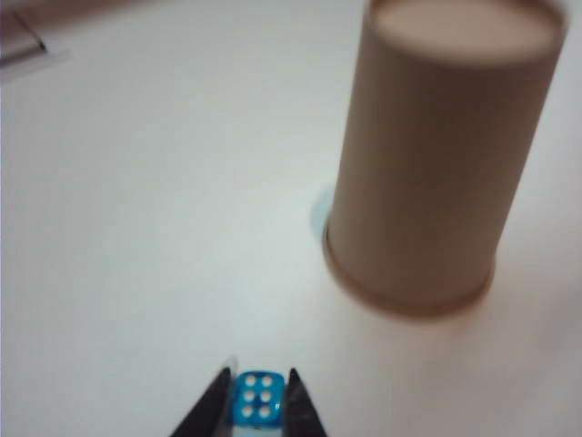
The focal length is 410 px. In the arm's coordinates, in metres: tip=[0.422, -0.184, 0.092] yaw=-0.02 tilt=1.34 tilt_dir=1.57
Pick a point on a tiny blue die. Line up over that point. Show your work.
Tiny blue die: at (256, 397)
Going straight down, the gripper lands at: (259, 388)
Offset right in the picture ≈ 0.000 m
Offset up in the picture ≈ -0.002 m
Picture right, in the arm's axes = (cos(yaw), sin(yaw)) = (cos(-0.02), sin(-0.02)) = (1.000, -0.020)
Picture up, in the arm's axes = (-sin(yaw), cos(yaw)) = (0.020, 1.000)
Move = offset right · picture right + offset up · picture up = 0.000 · (1.000, -0.020) + (-0.002) · (0.020, 1.000) = (0.000, -0.002) m
New position = tip + move = (0.422, -0.184) + (0.000, -0.002) = (0.422, -0.186) m
Length of the move = √(0.000² + (-0.002)²) = 0.002 m
Lined up already (within 0.02 m)? 0.002 < 0.02, so yes
